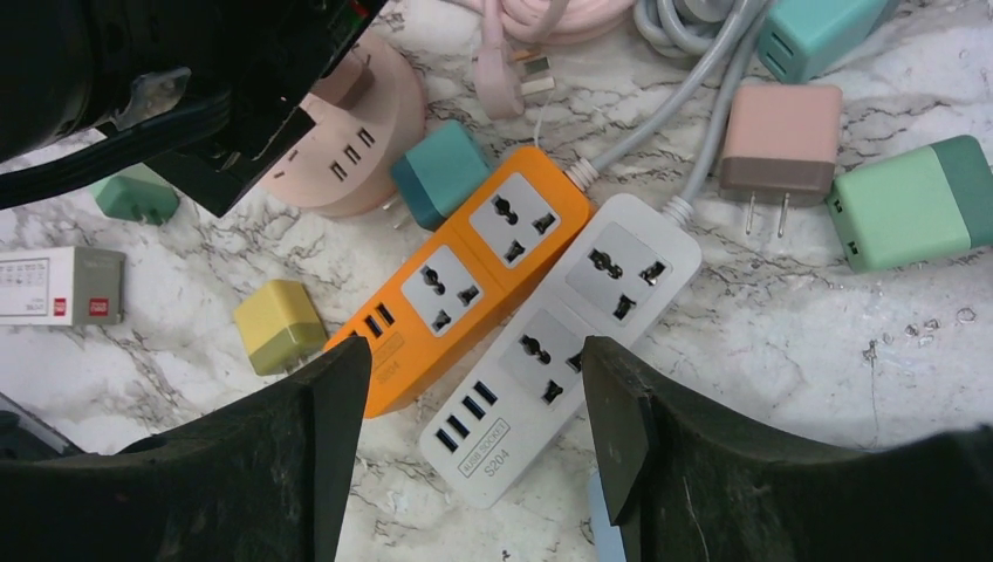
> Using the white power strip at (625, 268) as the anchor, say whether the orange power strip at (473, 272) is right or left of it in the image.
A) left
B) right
A
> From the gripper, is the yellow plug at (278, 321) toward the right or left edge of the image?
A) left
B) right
A
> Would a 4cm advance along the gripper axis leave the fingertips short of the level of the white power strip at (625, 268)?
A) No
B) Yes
B
